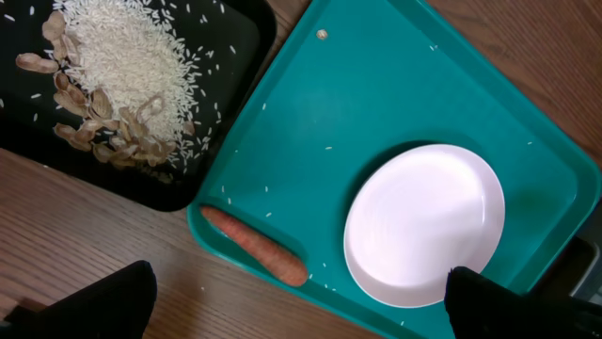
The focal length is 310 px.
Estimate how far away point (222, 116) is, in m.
0.275
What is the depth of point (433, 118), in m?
0.312
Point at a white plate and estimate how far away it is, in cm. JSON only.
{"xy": [425, 226], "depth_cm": 34.1}
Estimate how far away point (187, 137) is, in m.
0.273
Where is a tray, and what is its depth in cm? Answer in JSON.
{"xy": [372, 92], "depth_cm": 29.4}
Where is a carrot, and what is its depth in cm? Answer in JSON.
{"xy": [280, 263], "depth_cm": 29.5}
